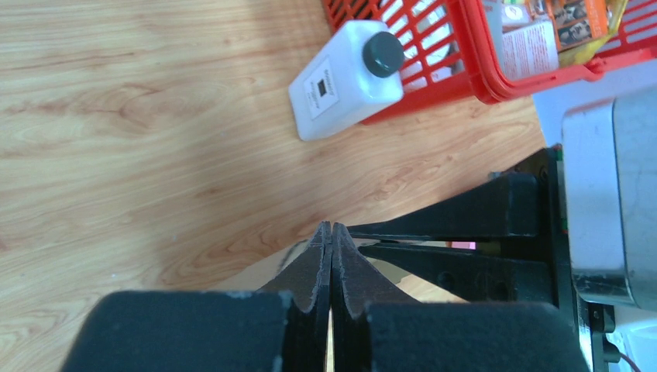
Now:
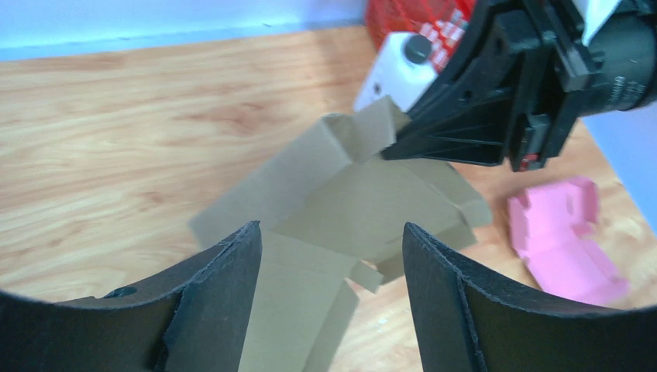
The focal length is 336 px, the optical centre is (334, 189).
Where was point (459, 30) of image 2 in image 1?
[441, 30]
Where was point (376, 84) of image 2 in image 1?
[323, 81]
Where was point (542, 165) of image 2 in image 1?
moved
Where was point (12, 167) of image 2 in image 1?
out of view
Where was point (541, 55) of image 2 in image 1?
moved
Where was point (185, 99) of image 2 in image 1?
[25, 76]
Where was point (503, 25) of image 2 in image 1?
moved
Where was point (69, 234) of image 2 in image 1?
out of view
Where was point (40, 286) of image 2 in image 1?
out of view
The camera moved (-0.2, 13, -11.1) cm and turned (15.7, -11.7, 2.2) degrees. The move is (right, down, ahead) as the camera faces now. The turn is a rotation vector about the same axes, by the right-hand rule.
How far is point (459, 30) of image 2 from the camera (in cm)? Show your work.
Same point in image 1: (441, 30)
Lens distortion: small
Without the rotation = (441, 30) rotated by (-15.7, 11.7, -2.2) degrees = (505, 119)
Shift in y = 119 - 30 = 89 px
Pixels from centre = 119 - 189 = -70 px
Depth = (focal length * move down - pixels from centre * move ahead) / shift = (336 * 13 - (-70) * (-11.1)) / 89 = (4368 - 777) / 89 = 3591 / 89 = 40.3 cm
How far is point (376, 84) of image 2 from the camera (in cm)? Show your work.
Same point in image 1: (323, 81)
Lens distortion: small
Without the rotation = (323, 81) rotated by (-15.7, 11.7, -2.2) degrees = (389, 175)
Shift in y = 175 - 84 = 91 px
Pixels from centre = 175 - 189 = -14 px
Depth = (focal length * move down - pixels from centre * move ahead) / shift = (336 * 13 - (-14) * (-11.1)) / 91 = (4368 - 155.4) / 91 = 4212.6 / 91 = 46.3 cm
